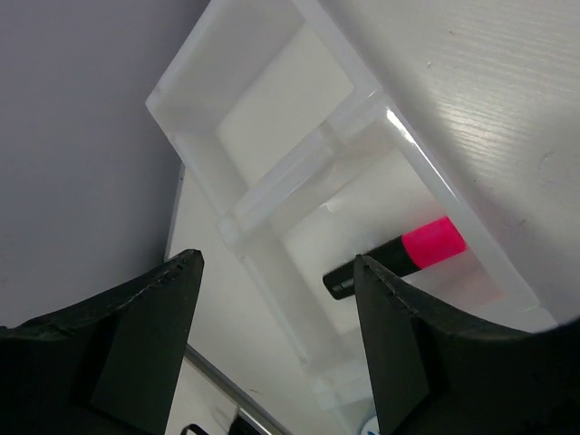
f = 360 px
The camera depth at pixel 188,261 is 135 mm.
From the camera's viewpoint, the farther of pixel 263,221 and pixel 231,130 is pixel 231,130.
Measured from the camera, pixel 395,20 is 238 mm away.
